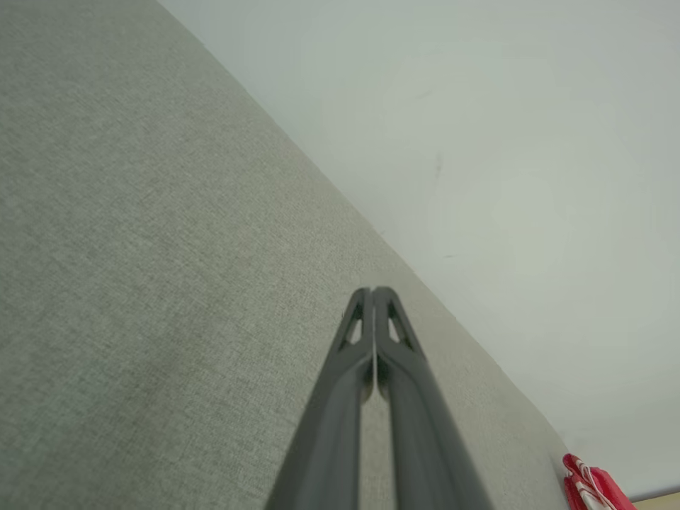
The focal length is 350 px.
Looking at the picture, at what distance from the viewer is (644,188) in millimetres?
553

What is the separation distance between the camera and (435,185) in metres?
0.601

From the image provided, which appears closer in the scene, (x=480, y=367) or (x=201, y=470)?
(x=201, y=470)

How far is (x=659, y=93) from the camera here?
47.9 centimetres

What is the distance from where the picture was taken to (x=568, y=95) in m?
0.501

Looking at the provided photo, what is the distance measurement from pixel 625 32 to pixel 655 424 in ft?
3.335

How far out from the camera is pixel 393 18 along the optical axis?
0.487 meters

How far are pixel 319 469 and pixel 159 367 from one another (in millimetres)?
121

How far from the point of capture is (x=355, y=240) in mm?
359

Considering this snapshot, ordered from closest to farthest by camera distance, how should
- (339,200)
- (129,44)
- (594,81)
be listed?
(129,44)
(339,200)
(594,81)

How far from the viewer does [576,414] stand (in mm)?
869

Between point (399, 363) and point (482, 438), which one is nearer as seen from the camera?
point (399, 363)

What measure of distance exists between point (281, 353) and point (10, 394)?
0.370 ft

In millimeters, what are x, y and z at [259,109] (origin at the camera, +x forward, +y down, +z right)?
(376, -153, -83)

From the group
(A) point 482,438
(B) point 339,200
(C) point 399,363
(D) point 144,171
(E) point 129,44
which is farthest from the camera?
(B) point 339,200

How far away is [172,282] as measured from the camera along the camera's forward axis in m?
0.174

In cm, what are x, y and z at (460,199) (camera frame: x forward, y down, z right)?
(60.7, -10.0, 21.8)

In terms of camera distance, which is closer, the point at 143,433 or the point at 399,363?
the point at 399,363

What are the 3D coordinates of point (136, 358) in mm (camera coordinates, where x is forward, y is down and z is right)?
(145, 42, -83)

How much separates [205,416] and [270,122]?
0.311 metres

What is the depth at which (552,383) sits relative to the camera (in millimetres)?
822

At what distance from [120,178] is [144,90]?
9.3 centimetres

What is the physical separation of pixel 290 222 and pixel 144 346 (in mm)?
151
